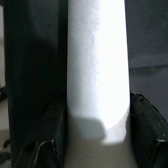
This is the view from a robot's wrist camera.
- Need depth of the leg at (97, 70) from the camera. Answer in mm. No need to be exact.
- 74 mm.
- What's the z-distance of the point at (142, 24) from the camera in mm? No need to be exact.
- 121 mm.
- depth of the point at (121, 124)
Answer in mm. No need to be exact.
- 73 mm.
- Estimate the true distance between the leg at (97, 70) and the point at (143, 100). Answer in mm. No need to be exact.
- 32 mm.
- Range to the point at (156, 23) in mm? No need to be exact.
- 122 mm.
